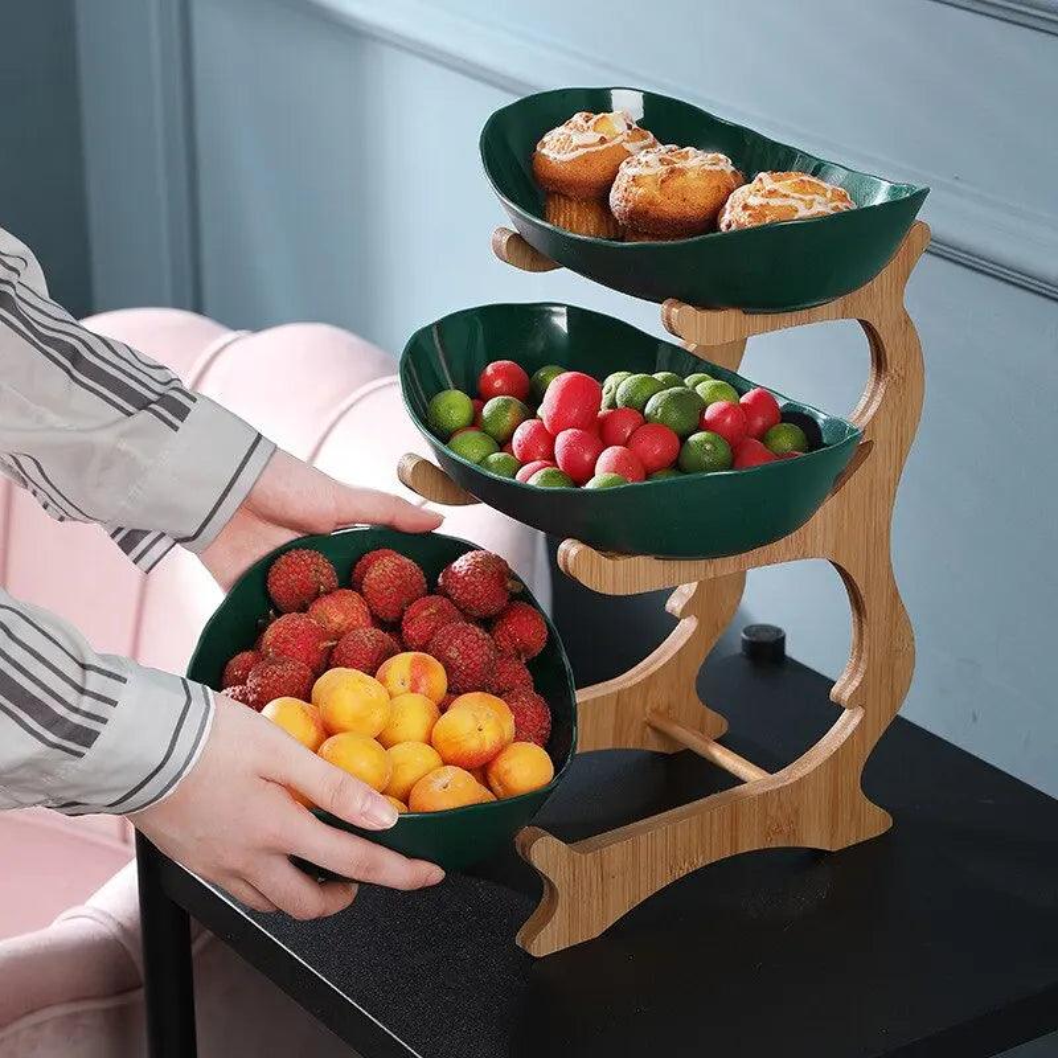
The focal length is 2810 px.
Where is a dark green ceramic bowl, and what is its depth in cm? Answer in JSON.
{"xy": [623, 507], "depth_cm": 143.7}
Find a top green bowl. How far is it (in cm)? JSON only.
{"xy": [712, 255], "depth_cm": 143.6}
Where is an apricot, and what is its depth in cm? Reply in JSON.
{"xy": [446, 790], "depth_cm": 144.3}
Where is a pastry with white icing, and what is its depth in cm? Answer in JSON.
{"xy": [782, 200], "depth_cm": 145.1}
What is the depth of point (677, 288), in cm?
146.1
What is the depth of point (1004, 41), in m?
1.76
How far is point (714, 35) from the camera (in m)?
2.01
